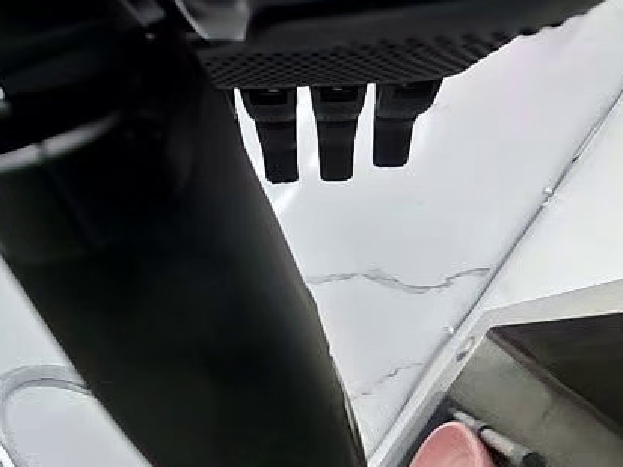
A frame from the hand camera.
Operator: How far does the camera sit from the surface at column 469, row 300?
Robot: 550 mm
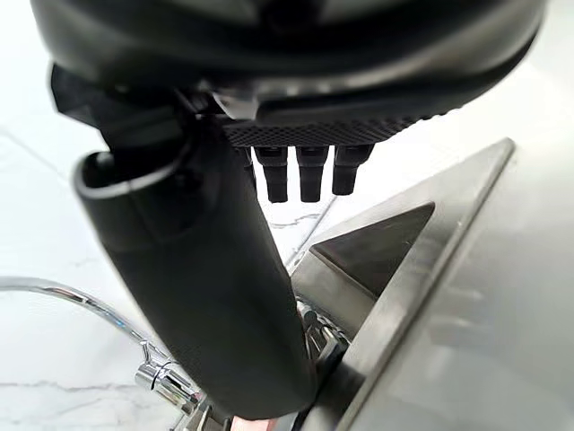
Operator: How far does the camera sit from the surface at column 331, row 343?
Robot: 99 mm
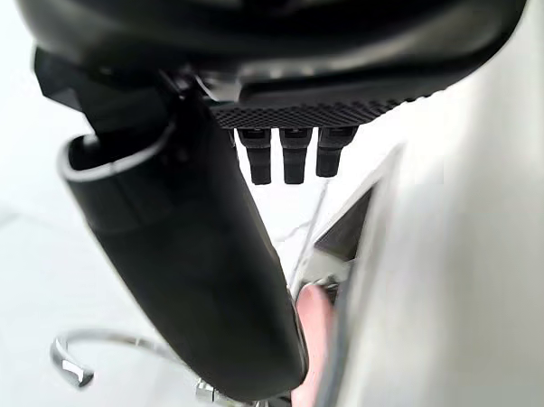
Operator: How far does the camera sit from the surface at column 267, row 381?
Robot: 78 mm
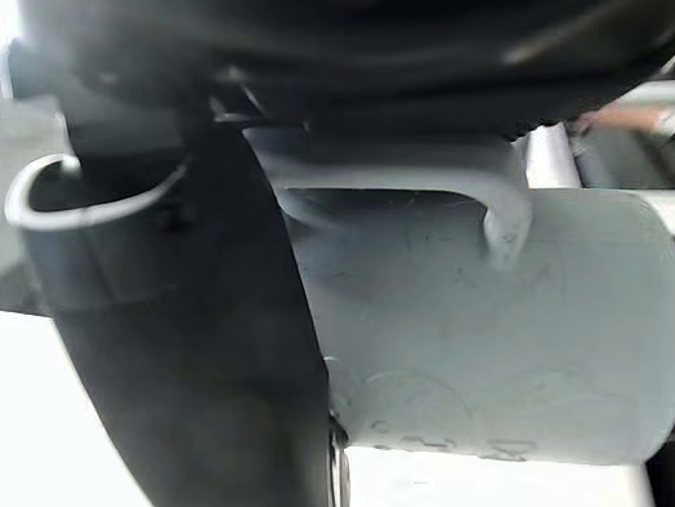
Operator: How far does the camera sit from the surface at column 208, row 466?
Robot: 62 mm
